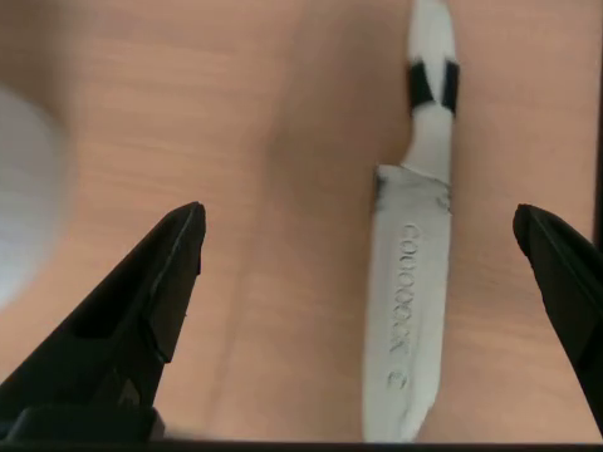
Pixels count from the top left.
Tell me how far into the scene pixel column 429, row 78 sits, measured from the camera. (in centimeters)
The z-distance from the camera to pixel column 429, row 78 is 26.9 centimeters.
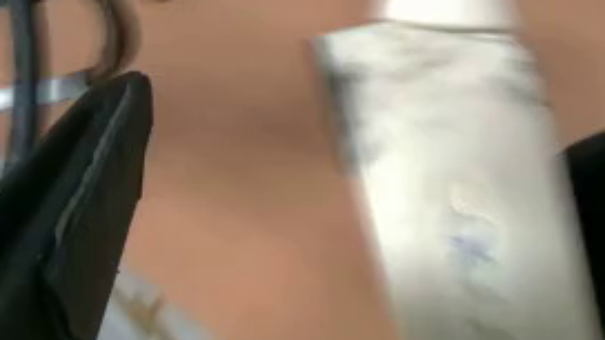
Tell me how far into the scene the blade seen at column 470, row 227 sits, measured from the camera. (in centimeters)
The z-distance from the camera to the blade seen at column 470, row 227 is 13.2 centimeters.
